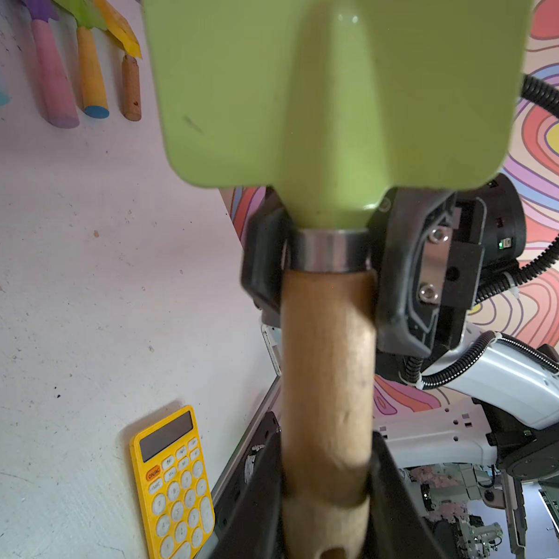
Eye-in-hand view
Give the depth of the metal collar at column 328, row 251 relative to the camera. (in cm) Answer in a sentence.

From where the picture was taken, the metal collar at column 328, row 251 is about 6.7 cm away.

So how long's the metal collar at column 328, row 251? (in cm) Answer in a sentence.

The length of the metal collar at column 328, row 251 is about 1.9 cm.

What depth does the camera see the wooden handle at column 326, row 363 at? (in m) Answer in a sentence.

In this image, the depth of the wooden handle at column 326, row 363 is roughly 0.069 m.

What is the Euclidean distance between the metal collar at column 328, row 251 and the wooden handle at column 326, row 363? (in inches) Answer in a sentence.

As the crow flies, the metal collar at column 328, row 251 to the wooden handle at column 326, row 363 is 0.9 in.

